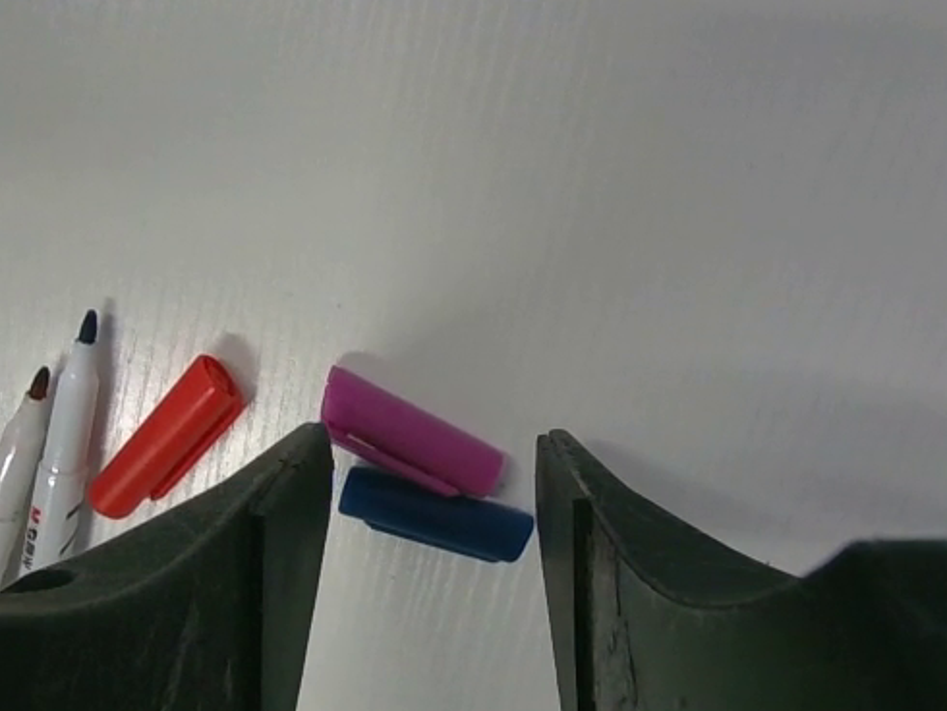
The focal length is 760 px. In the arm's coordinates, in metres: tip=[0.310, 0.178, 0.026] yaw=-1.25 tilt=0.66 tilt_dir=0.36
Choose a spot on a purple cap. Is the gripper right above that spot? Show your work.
Purple cap: pixel (412, 433)
Spot straight below the gripper: (451, 408)
Offset right in the image ≈ -0.008 m
Offset up in the image ≈ -0.004 m
Image right, in the arm's axes = (cos(yaw), sin(yaw)) = (cos(-1.25), sin(-1.25)) = (0.315, -0.949)
Image up, in the arm's axes = (-sin(yaw), cos(yaw)) = (0.949, 0.315)
Move = offset right × image right + offset up × image up = -0.008 × (0.315, -0.949) + (-0.004) × (0.949, 0.315) = (-0.006, 0.006) m
New position = tip + move = (0.310, 0.178) + (-0.006, 0.006) = (0.304, 0.184) m
Distance to move = √((-0.006)² + 0.006²) = 0.008 m
Lined up (within 0.02 m)? 0.008 < 0.02, so yes
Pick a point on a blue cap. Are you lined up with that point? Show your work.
Blue cap: pixel (433, 516)
Spot straight below the gripper: (451, 408)
Offset right in the image ≈ -0.003 m
Offset up in the image ≈ -0.023 m
Image right, in the arm's axes = (cos(yaw), sin(yaw)) = (cos(-1.25), sin(-1.25)) = (0.315, -0.949)
Image up, in the arm's axes = (-sin(yaw), cos(yaw)) = (0.949, 0.315)
Move = offset right × image right + offset up × image up = -0.003 × (0.315, -0.949) + (-0.023) × (0.949, 0.315) = (-0.023, -0.004) m
New position = tip + move = (0.310, 0.178) + (-0.023, -0.004) = (0.287, 0.174) m
Distance to move = √((-0.023)² + (-0.004)²) = 0.023 m
Lined up (within 0.02 m)? 0.023 ≥ 0.02, so no
